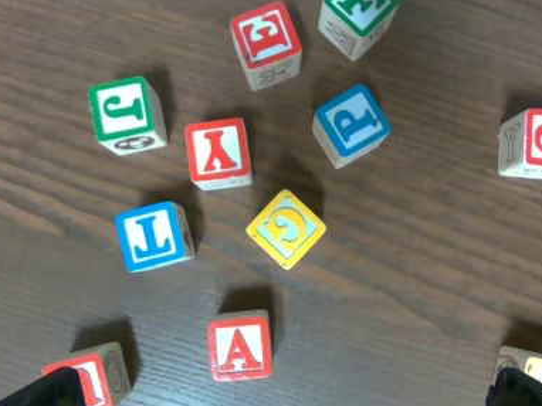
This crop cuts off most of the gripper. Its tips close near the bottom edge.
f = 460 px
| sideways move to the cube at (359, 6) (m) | right: 0.040 |
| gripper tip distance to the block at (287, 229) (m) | 0.141 |
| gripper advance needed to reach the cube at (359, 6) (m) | 0.196 |
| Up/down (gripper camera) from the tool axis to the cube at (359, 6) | up |
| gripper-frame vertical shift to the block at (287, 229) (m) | down: 0.029 |
